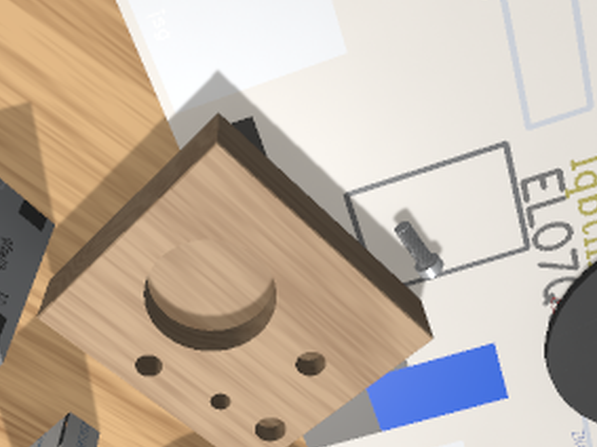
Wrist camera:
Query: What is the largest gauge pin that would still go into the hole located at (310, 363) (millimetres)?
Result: 11 millimetres
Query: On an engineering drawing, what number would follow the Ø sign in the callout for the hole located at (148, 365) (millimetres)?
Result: 10 millimetres
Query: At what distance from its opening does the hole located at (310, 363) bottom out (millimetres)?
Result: 9 millimetres
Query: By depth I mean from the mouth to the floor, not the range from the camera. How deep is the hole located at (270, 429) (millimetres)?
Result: 8 millimetres
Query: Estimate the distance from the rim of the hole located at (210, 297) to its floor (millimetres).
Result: 12 millimetres
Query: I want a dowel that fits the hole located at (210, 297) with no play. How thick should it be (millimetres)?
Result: 44 millimetres
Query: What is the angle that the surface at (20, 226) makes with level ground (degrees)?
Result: 90°
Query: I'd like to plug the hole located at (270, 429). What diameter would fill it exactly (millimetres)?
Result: 12 millimetres
